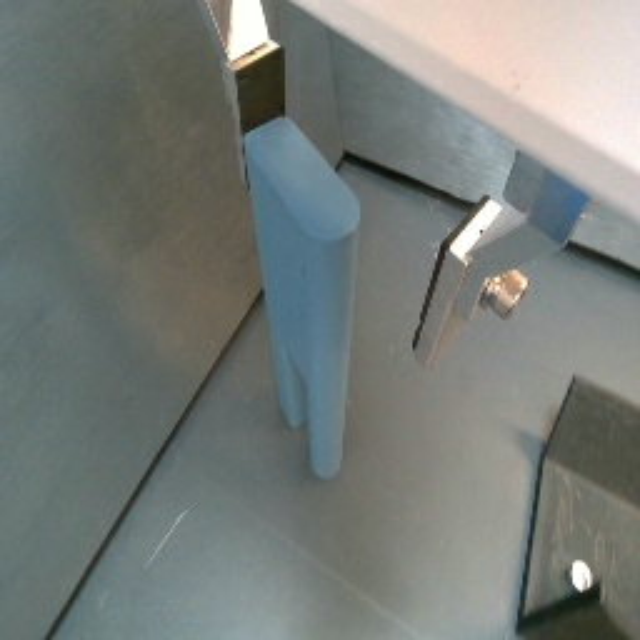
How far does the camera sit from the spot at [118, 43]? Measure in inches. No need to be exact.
9

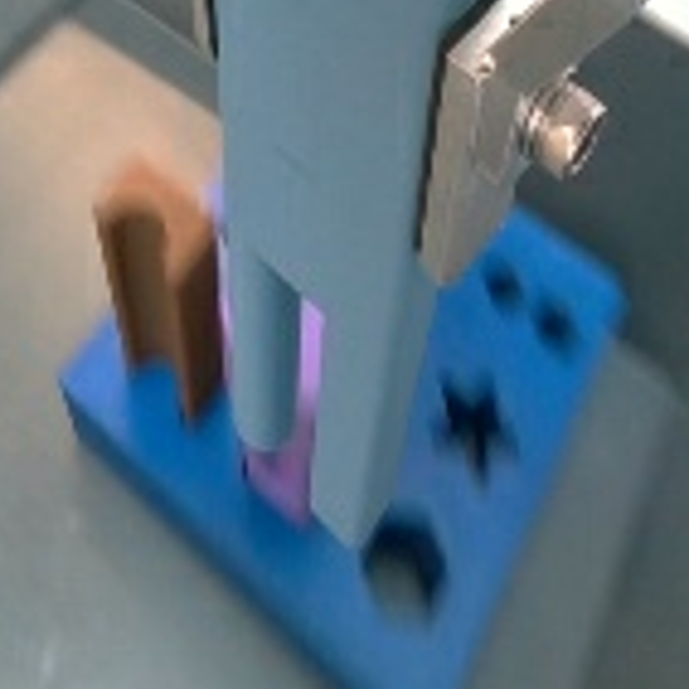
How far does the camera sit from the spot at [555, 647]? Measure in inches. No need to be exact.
16

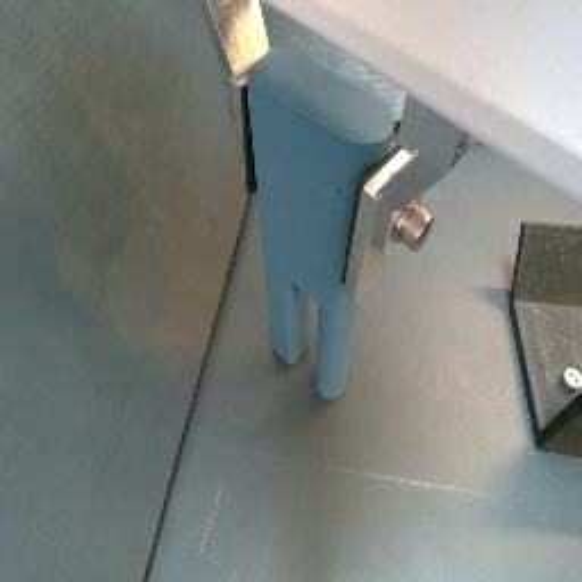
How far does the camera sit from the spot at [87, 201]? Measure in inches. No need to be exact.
8

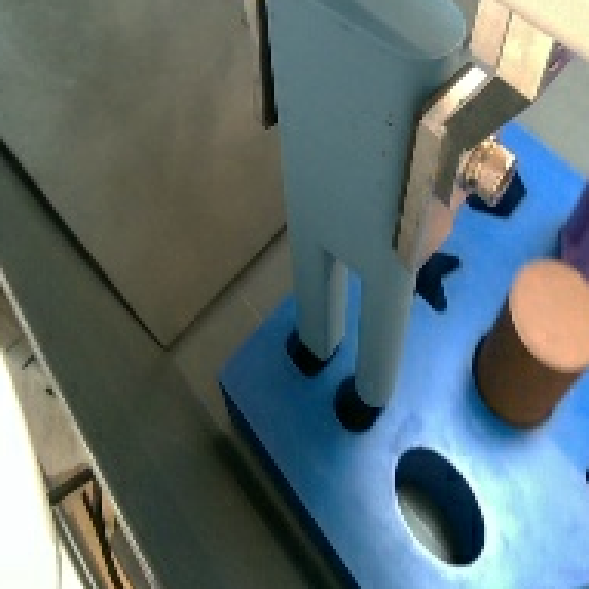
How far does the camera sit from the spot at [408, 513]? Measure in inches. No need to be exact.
11

